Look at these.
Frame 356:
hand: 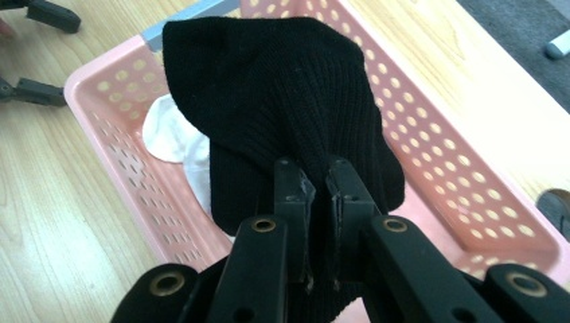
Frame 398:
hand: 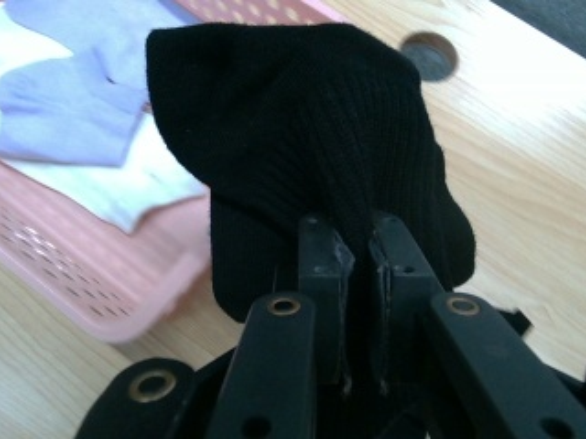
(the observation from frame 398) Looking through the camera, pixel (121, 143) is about 28.6cm away.
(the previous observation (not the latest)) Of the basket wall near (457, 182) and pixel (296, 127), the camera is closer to pixel (296, 127).
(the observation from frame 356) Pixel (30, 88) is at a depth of 24.1cm.
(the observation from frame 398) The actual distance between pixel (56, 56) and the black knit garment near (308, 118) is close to 29.6cm.
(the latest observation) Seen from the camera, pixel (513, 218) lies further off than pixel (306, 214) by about 18.4cm.
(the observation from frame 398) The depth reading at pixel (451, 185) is 28.7cm.
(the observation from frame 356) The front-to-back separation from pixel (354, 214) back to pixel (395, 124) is 17.6cm.
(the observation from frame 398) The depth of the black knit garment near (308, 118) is 9.4cm.
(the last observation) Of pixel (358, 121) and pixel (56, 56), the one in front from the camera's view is pixel (358, 121).
